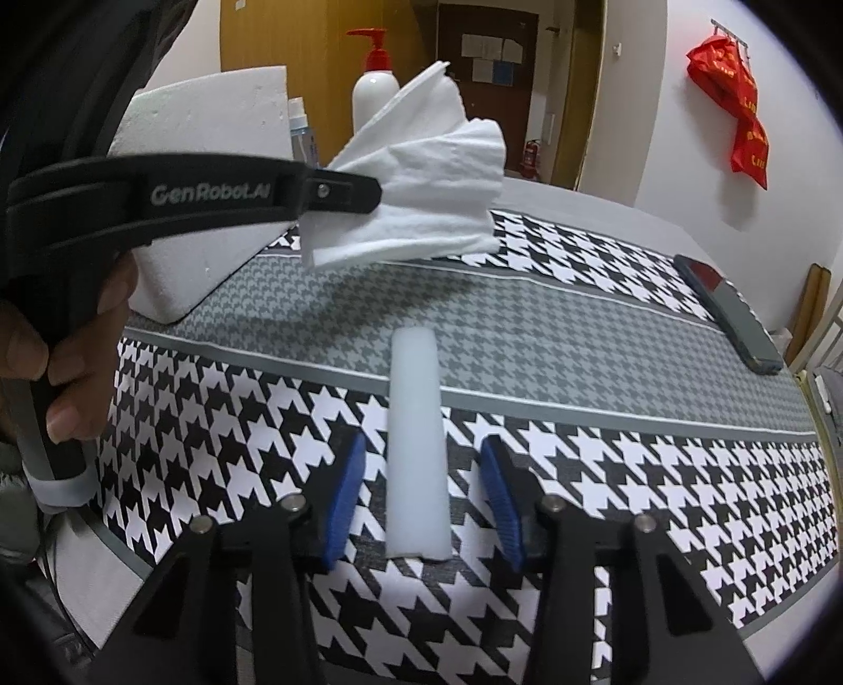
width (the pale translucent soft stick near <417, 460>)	2.2 cm.
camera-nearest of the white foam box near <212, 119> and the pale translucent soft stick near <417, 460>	The pale translucent soft stick.
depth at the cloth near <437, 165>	14.1 cm.
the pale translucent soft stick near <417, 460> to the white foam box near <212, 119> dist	24.3 cm.
